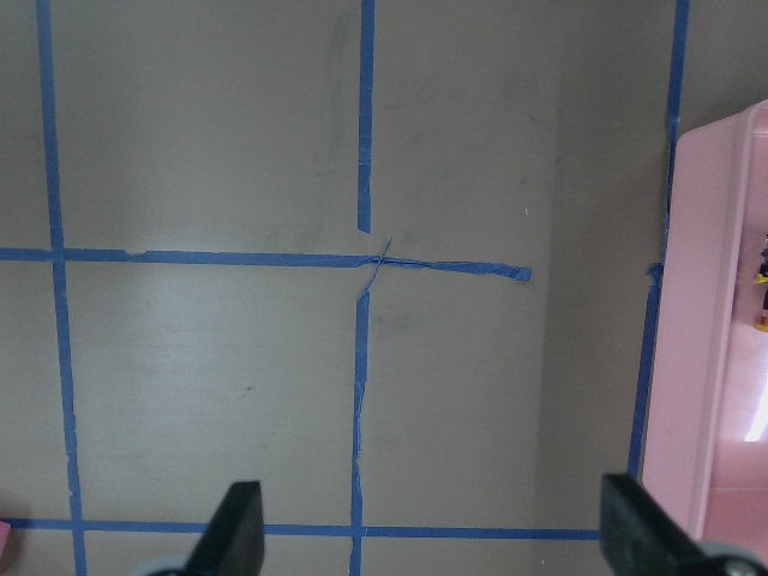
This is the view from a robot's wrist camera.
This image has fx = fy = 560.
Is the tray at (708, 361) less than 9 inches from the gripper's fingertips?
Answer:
no
